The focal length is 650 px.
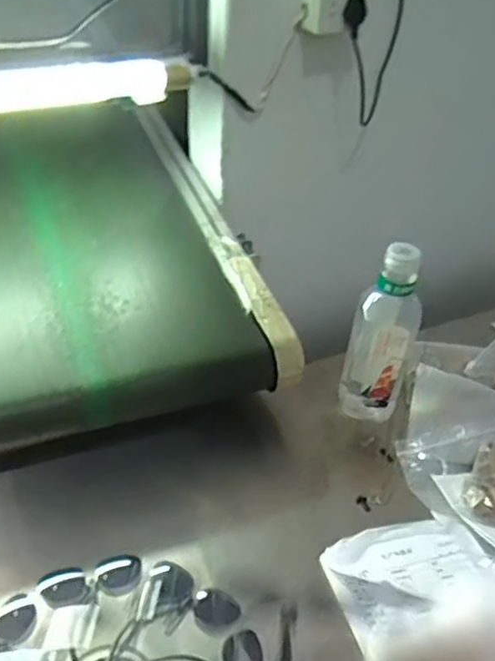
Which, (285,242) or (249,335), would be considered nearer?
(249,335)

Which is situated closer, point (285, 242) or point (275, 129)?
point (275, 129)

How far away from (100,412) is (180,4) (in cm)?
57.9

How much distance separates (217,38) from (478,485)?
67.2 centimetres

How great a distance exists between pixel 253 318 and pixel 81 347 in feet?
0.709

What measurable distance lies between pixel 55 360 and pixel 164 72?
0.384 meters

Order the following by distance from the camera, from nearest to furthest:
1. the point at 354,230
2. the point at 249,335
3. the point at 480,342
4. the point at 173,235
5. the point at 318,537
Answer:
the point at 318,537, the point at 249,335, the point at 173,235, the point at 480,342, the point at 354,230

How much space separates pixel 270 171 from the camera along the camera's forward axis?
104.8cm

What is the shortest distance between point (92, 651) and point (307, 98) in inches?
30.35

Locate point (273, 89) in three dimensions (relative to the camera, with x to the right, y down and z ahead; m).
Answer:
(0.037, -0.345, 0.956)

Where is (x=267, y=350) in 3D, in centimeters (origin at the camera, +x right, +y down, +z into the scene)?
(2.4, 2.4, 79.8)

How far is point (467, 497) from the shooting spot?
2.434 feet

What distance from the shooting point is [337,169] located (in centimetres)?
107.9

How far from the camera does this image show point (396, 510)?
75.9 centimetres

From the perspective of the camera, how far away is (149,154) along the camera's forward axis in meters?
1.092

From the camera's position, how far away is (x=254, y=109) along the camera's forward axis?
0.953m

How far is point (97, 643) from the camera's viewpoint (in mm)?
605

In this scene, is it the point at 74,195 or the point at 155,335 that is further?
the point at 74,195

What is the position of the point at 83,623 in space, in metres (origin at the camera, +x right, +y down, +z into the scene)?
(-0.161, 0.287, 0.625)

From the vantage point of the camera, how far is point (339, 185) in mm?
1110

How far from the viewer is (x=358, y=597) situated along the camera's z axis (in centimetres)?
64.0

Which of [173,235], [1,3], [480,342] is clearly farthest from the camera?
[1,3]

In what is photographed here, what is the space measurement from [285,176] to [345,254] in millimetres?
199
